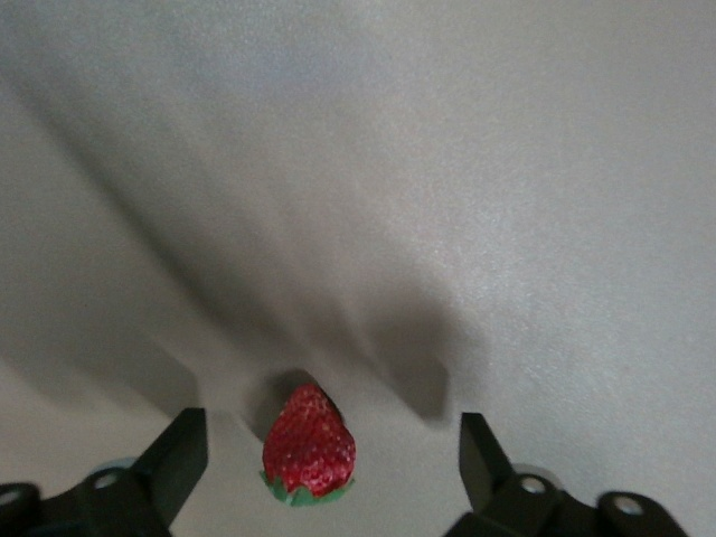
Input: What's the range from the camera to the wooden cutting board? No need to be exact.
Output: wooden cutting board not visible
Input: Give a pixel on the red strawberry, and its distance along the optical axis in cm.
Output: (310, 446), 13 cm
